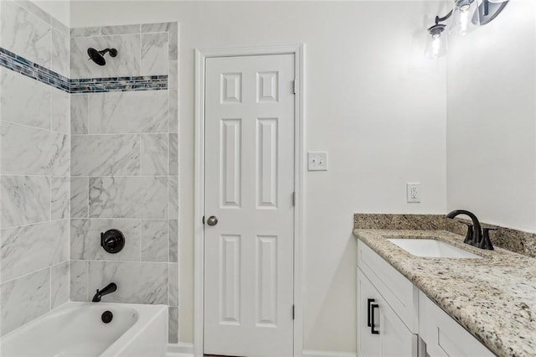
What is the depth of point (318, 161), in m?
1.72
